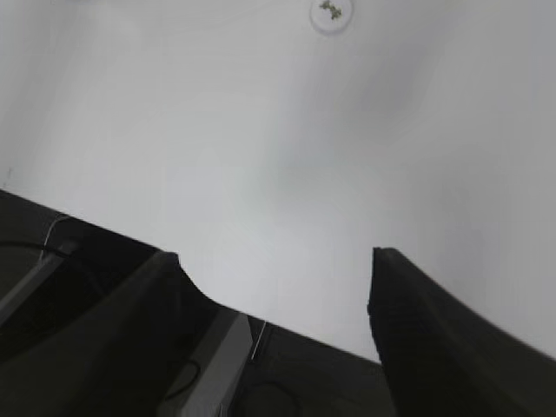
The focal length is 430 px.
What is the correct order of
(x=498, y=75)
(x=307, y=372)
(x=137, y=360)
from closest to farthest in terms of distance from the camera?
(x=137, y=360)
(x=498, y=75)
(x=307, y=372)

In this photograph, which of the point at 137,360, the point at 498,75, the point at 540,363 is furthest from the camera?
the point at 498,75

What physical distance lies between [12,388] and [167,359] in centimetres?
5.0

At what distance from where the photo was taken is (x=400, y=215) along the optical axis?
0.304 meters

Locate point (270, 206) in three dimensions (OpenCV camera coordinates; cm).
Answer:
(-0.7, 1.0, 31.1)

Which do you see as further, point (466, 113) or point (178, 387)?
point (178, 387)

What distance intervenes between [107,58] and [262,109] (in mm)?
119

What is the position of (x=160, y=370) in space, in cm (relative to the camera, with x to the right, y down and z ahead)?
(-2.9, 4.3, 10.4)

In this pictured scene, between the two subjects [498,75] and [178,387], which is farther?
[178,387]

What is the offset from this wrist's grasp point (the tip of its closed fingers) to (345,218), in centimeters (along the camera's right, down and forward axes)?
(4.8, -0.7, 18.7)

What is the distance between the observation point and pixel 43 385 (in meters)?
0.062

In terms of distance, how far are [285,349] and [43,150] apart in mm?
806

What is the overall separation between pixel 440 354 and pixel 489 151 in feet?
0.837

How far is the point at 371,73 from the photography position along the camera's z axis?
0.298 metres

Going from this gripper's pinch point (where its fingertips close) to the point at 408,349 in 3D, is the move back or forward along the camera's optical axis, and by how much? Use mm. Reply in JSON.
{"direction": "back", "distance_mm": 28}

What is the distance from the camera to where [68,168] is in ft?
1.051

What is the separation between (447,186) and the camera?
300 mm

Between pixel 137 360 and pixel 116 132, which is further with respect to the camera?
pixel 116 132

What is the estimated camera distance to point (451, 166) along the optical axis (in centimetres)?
29.9

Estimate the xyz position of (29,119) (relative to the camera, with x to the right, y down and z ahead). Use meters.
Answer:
(-0.186, -0.055, 0.319)

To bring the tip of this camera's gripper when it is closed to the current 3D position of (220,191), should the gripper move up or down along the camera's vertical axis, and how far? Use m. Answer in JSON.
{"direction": "up", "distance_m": 0.026}

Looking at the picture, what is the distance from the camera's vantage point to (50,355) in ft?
0.234

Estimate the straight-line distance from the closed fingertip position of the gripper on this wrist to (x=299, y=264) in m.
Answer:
0.194

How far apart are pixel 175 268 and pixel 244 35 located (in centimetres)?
23.1

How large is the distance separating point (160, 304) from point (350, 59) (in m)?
0.244

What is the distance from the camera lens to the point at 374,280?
11.5 cm

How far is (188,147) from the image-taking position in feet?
1.025
